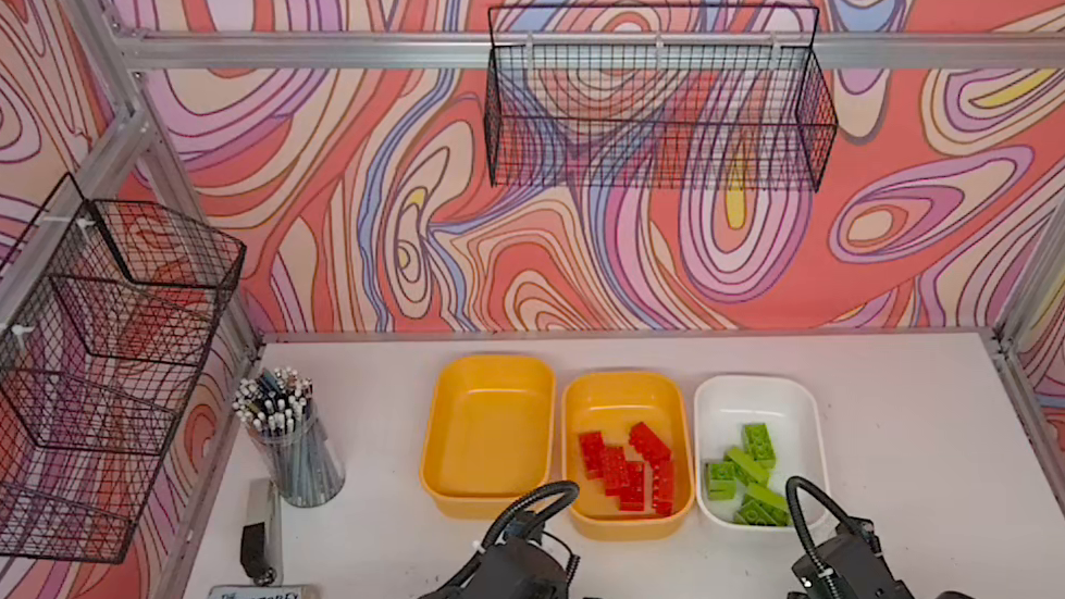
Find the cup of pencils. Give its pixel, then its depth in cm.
(276, 408), 91.5 cm
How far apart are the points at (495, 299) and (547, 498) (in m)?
0.680
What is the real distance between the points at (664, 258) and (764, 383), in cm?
24.6
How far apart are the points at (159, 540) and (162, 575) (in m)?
0.045
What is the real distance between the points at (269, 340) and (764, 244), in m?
0.785
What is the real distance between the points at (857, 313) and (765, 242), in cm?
21.6
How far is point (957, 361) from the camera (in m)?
1.262
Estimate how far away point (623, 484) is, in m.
1.010
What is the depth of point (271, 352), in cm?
124.0
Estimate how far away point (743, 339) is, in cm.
128.8
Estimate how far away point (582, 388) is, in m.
1.096
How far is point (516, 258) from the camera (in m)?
1.179
